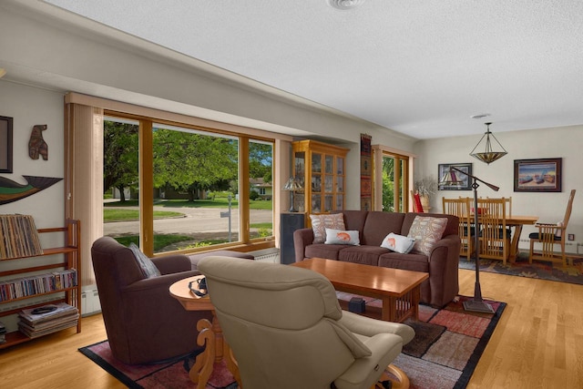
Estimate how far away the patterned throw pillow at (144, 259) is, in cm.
260.4
